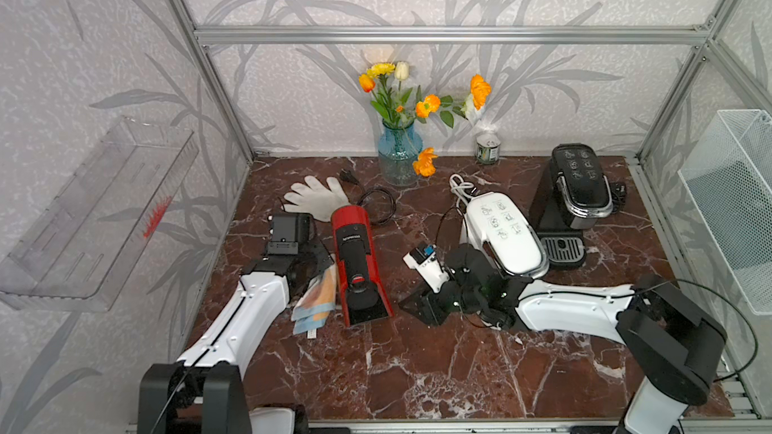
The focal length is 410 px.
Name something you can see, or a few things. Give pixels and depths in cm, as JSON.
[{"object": "small green can", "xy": [488, 147], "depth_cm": 118.0}, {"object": "white power cable", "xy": [460, 186], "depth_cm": 111.2}, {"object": "black coffee machine", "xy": [569, 194], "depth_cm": 84.4}, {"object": "blue glass vase with flowers", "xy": [401, 158], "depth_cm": 107.8}]
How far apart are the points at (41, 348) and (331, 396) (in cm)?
46.5
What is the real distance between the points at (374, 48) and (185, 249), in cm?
65.3
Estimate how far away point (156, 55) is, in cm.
86.7
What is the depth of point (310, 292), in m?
0.81
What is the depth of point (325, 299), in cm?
78.1
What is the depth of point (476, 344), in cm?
88.4
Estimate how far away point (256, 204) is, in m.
1.12
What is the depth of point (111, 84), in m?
0.75
